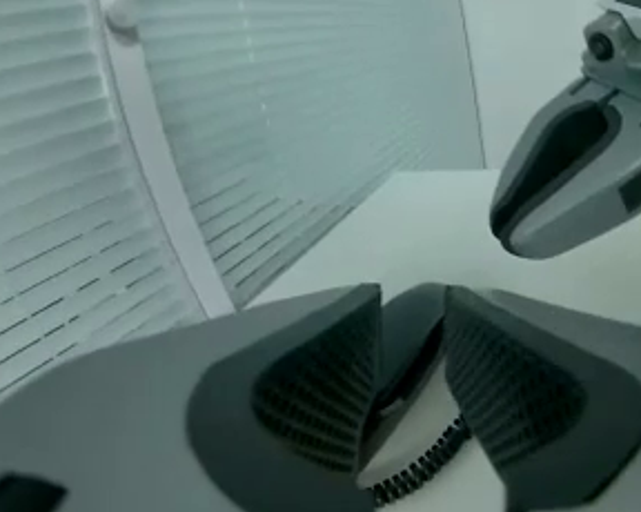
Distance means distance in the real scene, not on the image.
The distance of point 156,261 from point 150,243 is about 2.1 cm.
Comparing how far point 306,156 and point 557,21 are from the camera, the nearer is point 306,156.
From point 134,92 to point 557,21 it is 119.5 cm.
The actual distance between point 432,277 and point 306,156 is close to 27.4 cm.
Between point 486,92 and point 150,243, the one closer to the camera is point 150,243.
